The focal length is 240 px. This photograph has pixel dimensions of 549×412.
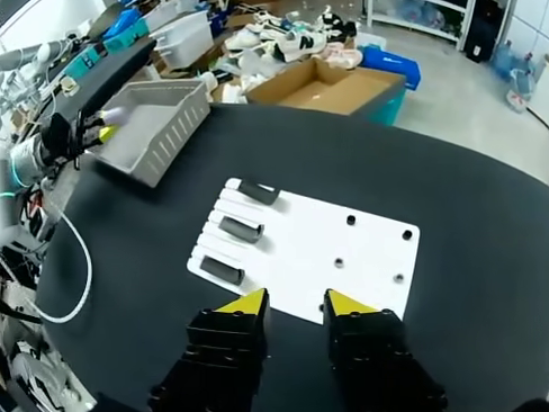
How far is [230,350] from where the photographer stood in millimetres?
73

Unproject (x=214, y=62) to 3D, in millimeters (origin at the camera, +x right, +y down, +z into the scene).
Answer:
(-456, -1022, 1447)

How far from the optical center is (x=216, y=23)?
90.25 inches

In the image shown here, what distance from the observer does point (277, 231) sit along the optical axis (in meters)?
0.323

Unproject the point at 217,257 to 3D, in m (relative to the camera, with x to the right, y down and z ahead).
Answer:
(-0.081, 0.072, 0.322)

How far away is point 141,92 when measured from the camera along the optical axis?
544mm

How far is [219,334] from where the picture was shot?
80 millimetres

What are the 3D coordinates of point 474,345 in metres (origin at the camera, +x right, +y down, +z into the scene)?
(0.266, 0.196, 0.195)

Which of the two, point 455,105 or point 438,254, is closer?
point 438,254

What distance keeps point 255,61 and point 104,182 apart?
0.712m

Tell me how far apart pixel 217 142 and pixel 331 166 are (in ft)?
0.728

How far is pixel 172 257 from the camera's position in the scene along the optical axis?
0.344 m

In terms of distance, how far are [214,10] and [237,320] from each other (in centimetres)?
382.9

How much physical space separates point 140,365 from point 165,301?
0.428ft

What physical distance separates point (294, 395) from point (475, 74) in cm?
282.0

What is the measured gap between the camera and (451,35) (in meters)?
1.614

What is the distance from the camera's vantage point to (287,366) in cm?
24.8

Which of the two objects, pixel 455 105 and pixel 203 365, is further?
pixel 455 105

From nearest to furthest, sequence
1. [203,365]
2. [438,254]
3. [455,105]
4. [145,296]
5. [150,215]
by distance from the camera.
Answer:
[203,365], [438,254], [145,296], [150,215], [455,105]

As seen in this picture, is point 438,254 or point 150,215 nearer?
point 438,254

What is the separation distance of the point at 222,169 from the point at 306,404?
385 mm

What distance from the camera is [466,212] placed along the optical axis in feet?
0.920

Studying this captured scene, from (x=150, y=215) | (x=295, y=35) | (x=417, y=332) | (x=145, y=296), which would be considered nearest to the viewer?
(x=417, y=332)
